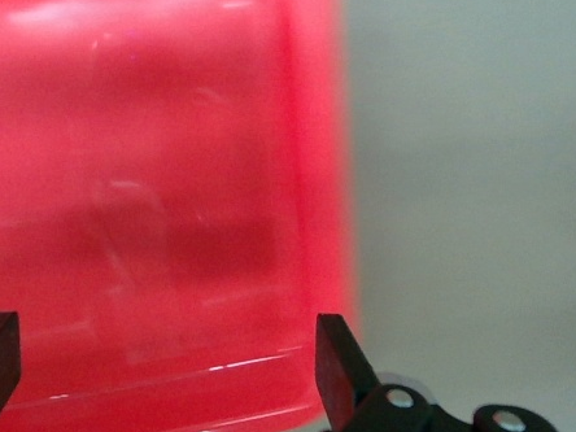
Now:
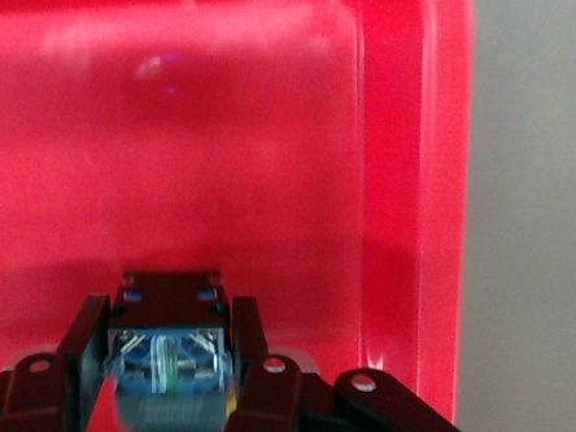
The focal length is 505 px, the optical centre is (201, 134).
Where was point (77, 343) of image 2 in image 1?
on the gripper
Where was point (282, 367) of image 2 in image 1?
on the gripper
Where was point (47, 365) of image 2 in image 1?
on the gripper
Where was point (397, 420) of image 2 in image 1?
on the gripper
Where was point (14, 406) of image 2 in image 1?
on the gripper
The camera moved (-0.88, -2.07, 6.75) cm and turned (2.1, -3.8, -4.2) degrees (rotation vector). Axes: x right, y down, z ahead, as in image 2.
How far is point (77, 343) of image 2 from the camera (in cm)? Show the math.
Match in image 1: it moves with the camera, so can't triangulate
Depth by eye: about 13.0 cm
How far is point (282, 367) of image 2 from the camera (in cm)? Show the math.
Match in image 1: it moves with the camera, so can't triangulate
Depth by eye: about 11.5 cm
